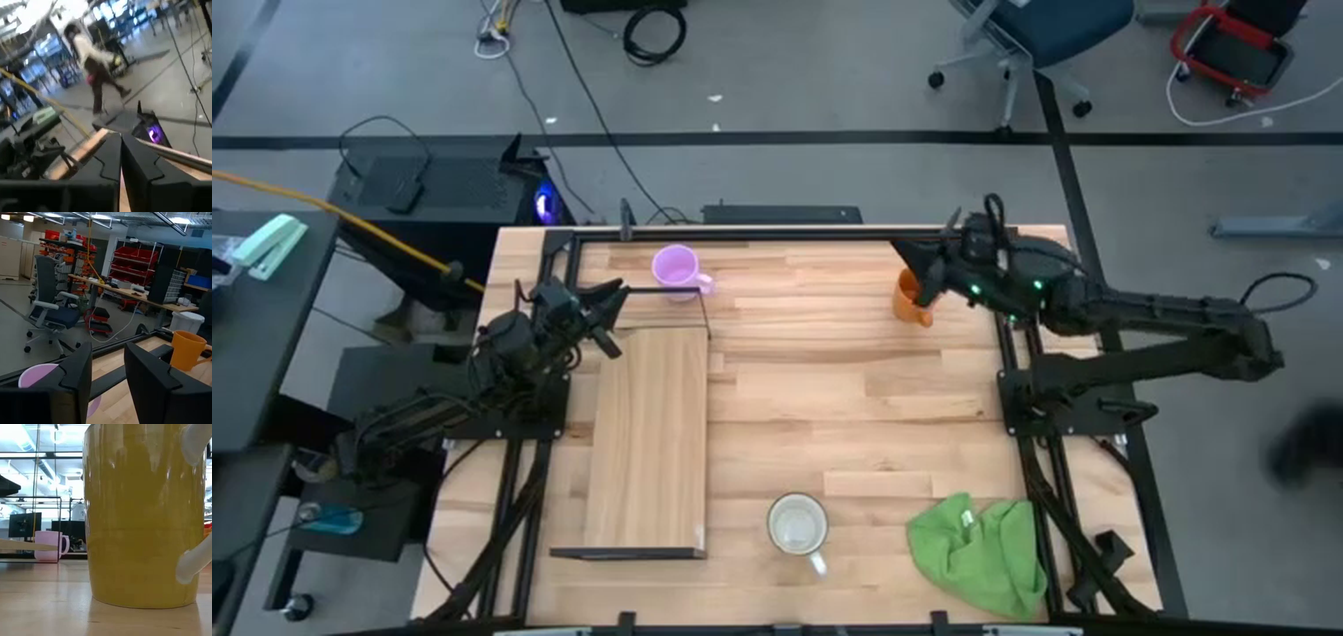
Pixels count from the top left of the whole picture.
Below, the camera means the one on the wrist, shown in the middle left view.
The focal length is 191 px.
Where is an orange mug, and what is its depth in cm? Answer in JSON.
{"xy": [189, 349], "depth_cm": 53.6}
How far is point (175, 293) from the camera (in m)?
2.042
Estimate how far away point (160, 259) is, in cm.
376.5
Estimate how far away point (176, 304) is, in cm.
207.9
